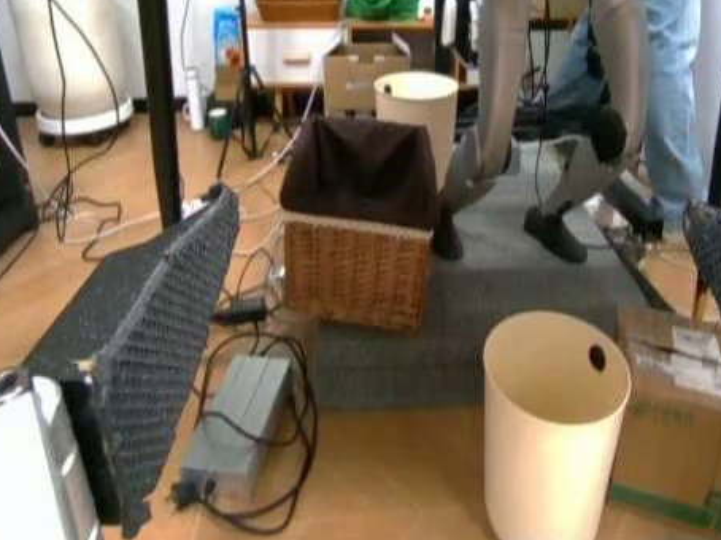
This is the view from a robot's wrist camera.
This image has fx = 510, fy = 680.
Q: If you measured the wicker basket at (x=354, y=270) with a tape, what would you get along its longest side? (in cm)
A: 29.5 cm
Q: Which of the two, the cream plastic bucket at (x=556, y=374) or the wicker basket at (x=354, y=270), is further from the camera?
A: the wicker basket
